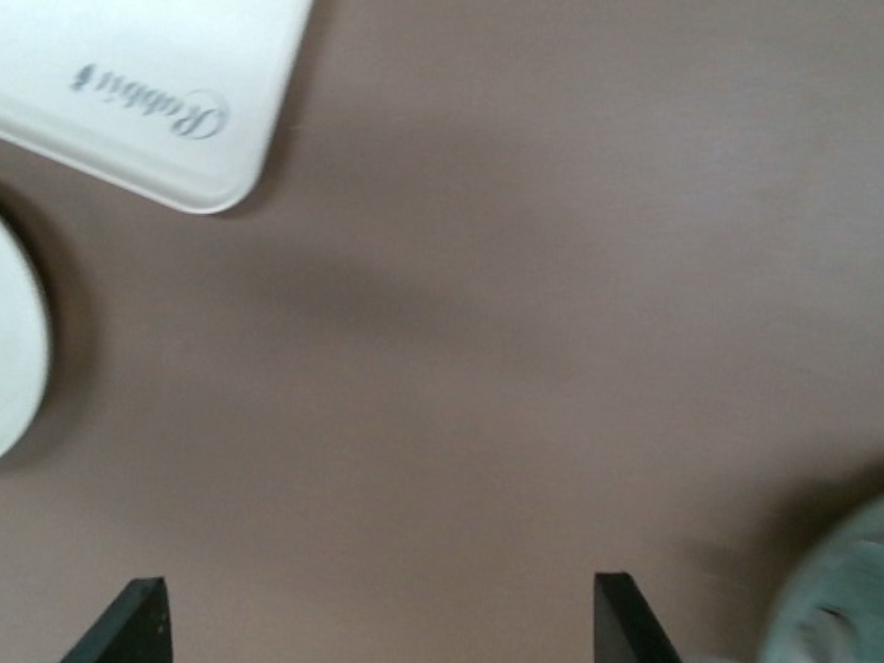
- For the gripper to distance itself from the tray at [73, 10], does it need to move left or right?
= right
- For the gripper to move toward the tray at [73, 10], is the correct image-space direction up or down?
= up
